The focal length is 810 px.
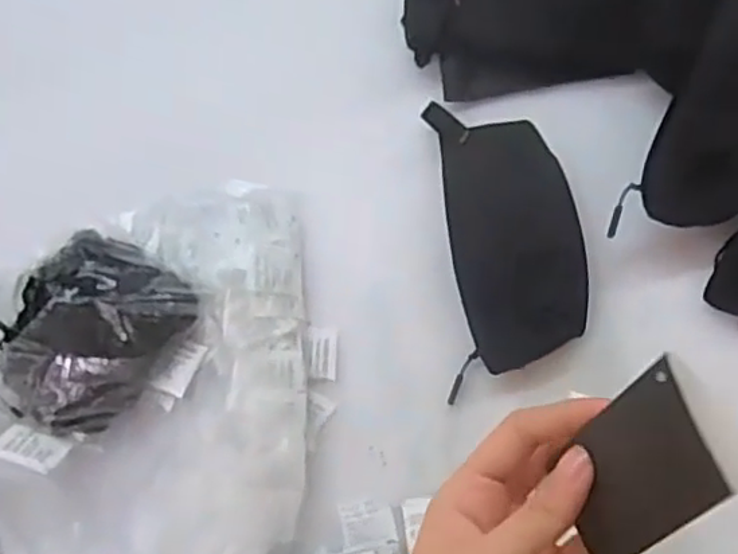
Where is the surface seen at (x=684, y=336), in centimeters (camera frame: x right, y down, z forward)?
(23.6, 4.4, 57.5)

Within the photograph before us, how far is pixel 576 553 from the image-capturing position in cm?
30.5

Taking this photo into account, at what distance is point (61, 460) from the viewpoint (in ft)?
1.998

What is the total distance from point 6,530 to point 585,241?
0.451 metres

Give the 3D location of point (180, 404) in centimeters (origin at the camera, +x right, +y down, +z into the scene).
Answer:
(-13.5, 9.4, 61.6)

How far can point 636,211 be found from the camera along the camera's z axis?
56.6 centimetres

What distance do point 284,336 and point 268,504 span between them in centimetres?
12.3

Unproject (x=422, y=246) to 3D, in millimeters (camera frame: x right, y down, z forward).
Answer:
(42, -22, 624)

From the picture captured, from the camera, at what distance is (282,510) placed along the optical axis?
58.5cm

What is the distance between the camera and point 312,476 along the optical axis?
0.610 metres

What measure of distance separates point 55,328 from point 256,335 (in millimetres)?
130

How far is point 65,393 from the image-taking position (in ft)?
1.983

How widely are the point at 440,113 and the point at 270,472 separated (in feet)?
0.983

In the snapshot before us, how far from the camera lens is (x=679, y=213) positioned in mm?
563

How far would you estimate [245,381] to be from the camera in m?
0.598

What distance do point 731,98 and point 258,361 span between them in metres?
0.391

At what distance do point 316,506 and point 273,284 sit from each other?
0.169 metres

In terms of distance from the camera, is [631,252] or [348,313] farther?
[348,313]

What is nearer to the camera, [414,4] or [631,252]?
[631,252]

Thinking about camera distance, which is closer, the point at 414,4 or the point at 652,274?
the point at 652,274

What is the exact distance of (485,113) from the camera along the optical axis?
0.638m
